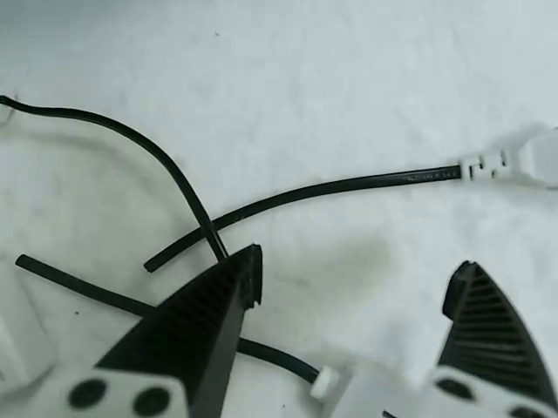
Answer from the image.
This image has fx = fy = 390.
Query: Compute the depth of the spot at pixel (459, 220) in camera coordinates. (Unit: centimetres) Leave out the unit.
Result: 15.2
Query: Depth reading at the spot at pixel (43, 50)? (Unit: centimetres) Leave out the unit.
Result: 18.9
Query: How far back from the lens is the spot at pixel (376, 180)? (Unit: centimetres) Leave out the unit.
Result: 15.6
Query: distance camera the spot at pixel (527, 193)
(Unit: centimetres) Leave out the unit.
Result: 15.0
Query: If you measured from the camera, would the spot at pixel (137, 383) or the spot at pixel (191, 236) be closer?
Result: spot at pixel (137, 383)
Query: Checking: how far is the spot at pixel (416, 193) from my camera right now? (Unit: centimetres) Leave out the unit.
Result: 15.6
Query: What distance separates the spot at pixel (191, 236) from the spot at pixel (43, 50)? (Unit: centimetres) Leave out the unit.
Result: 11.8
